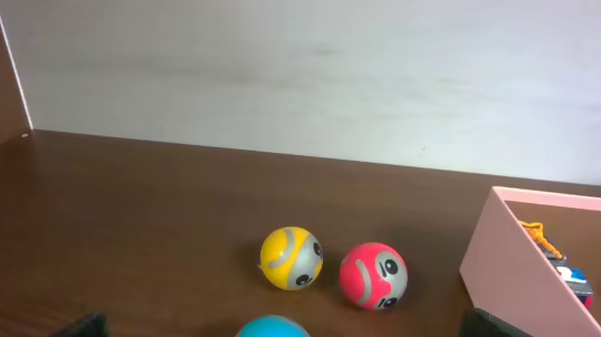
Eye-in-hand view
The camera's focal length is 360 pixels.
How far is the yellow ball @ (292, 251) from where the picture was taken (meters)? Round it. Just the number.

0.32

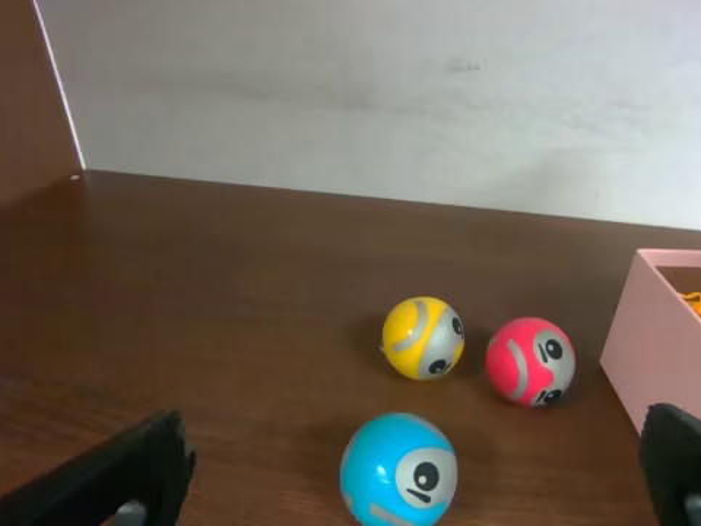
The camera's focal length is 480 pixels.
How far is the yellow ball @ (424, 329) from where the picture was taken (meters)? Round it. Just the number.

0.32

